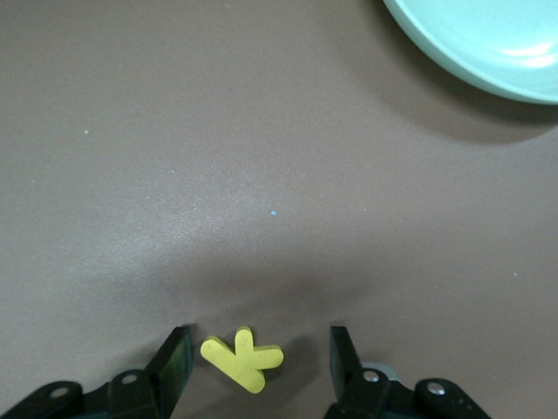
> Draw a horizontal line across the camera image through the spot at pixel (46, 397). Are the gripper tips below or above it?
above
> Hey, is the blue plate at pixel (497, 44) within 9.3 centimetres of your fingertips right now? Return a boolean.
false
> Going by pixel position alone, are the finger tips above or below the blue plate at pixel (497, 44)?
below
